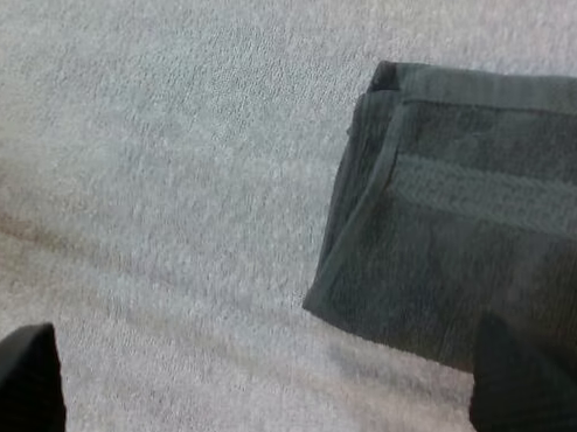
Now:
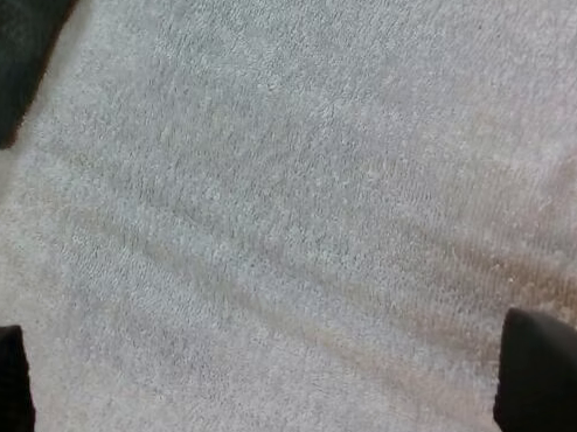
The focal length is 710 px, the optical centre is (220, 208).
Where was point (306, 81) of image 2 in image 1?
[256, 149]
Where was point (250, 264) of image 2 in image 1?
[223, 316]
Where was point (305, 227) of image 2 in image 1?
[269, 275]
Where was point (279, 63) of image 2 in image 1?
[231, 137]
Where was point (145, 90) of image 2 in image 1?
[116, 175]
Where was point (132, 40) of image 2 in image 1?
[101, 133]
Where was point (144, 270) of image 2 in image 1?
[128, 336]
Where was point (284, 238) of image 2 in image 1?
[251, 289]
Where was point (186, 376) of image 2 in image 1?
[175, 430]
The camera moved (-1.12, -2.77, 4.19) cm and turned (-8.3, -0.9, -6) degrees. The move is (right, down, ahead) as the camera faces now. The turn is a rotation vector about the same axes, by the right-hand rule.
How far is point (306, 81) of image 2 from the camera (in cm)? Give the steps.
Same point in image 1: (256, 149)
Lens distortion: small
Without the rotation = (256, 149) rotated by (8.3, 0.9, 6) degrees = (280, 48)
Shift in y = 48 - 81 = -33 px
Pixels from centre = 48 - 208 = -160 px
Depth = (focal length * move down - pixels from centre * move ahead) / shift = (710 * (-2.77) - (-160) * 4.19) / (-33) = (-1966.7 - (-670.4)) / (-33) = -1296.3 / (-33) = 39.3 cm
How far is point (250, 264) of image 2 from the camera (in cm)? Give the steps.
Same point in image 1: (223, 316)
Lens distortion: small
Without the rotation = (223, 316) rotated by (8.3, 0.9, 6) degrees = (228, 213)
Shift in y = 213 - 264 = -51 px
Pixels from centre = 213 - 208 = 5 px
Depth = (focal length * move down - pixels from centre * move ahead) / shift = (710 * (-2.77) - 5 * 4.19) / (-51) = (-1966.7 - 20.95) / (-51) = -1987.65 / (-51) = 39.0 cm
